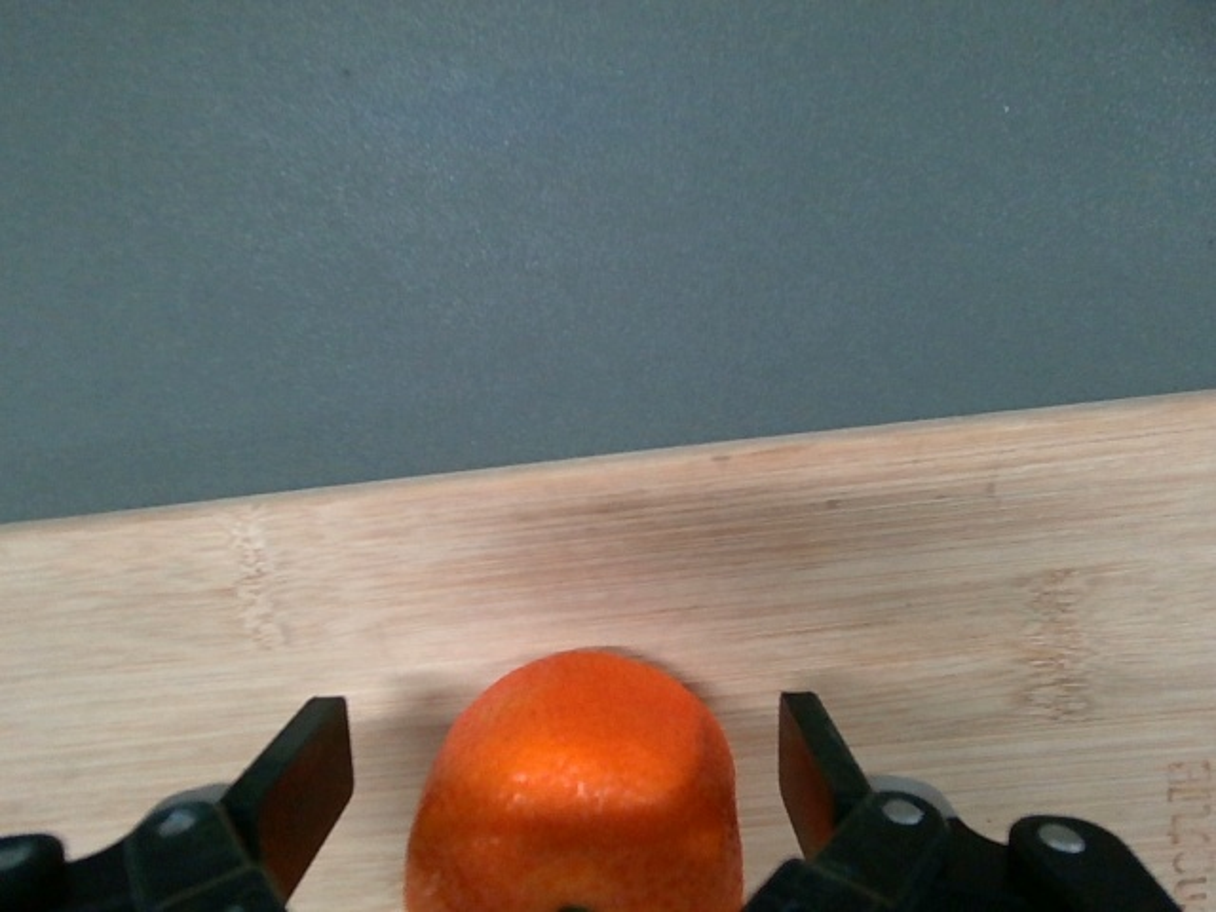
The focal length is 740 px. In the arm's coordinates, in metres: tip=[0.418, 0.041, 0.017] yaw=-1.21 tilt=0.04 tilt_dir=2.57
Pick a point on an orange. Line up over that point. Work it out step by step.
Orange: pixel (580, 787)
Spot straight below the gripper: (567, 742)
Offset right in the picture ~ 0.006 m
Offset up in the picture ~ 0.011 m, ignoring height (the point only appears below the landing spot because of the viewpoint)
Picture right, in the arm's axes = (cos(yaw), sin(yaw)) = (cos(-1.21), sin(-1.21)) = (0.353, -0.936)
Picture up, in the arm's axes = (-sin(yaw), cos(yaw)) = (0.936, 0.353)
Move = offset right * picture right + offset up * picture up = 0.006 * (0.353, -0.936) + 0.011 * (0.936, 0.353) = (0.012, -0.002) m
Goal = tip + move = (0.418, 0.041) + (0.012, -0.002) = (0.430, 0.039) m
Length of the move = sqrt(0.012**2 + (-0.002)**2) = 0.012 m
Lined up to begin with (within 0.02 m)? 0.012 < 0.02, so yes
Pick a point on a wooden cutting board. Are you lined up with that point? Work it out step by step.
Wooden cutting board: pixel (990, 588)
Spot straight below the gripper: (567, 742)
Offset right in the picture ~ 0.097 m
Offset up in the picture ~ 0.032 m
Picture right, in the arm's axes = (cos(yaw), sin(yaw)) = (cos(-1.21), sin(-1.21)) = (0.353, -0.936)
Picture up, in the arm's axes = (-sin(yaw), cos(yaw)) = (0.936, 0.353)
Move = offset right * picture right + offset up * picture up = 0.097 * (0.353, -0.936) + 0.032 * (0.936, 0.353) = (0.064, -0.079) m
Goal = tip + move = (0.418, 0.041) + (0.064, -0.079) = (0.482, -0.038) m
Length of the move = sqrt(0.064**2 + (-0.079)**2) = 0.102 m
Lined up (within 0.02 m)? 0.102 >= 0.02, so no
